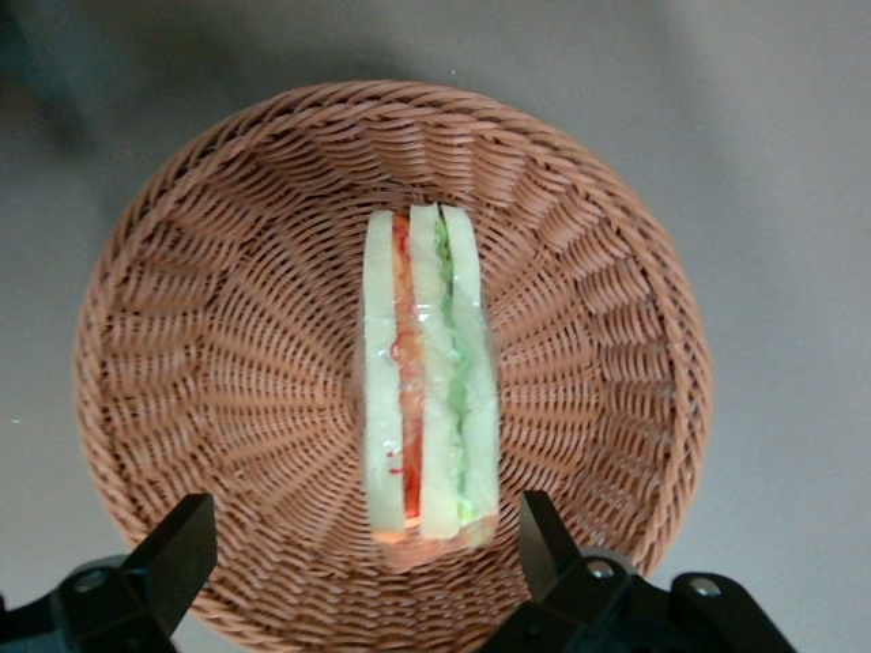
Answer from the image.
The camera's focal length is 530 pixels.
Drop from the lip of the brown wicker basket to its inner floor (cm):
4.2
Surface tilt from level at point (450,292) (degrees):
52
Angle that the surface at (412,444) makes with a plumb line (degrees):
57
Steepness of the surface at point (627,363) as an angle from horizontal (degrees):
62
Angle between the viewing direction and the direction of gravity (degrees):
11
